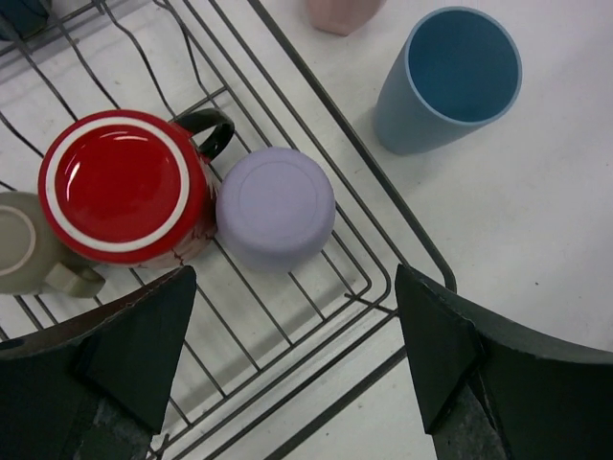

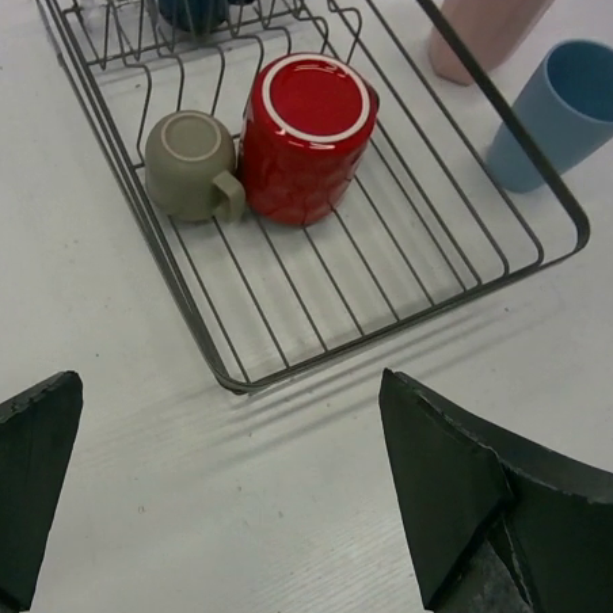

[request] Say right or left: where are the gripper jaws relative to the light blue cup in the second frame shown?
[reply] left
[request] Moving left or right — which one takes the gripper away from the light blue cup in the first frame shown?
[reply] left
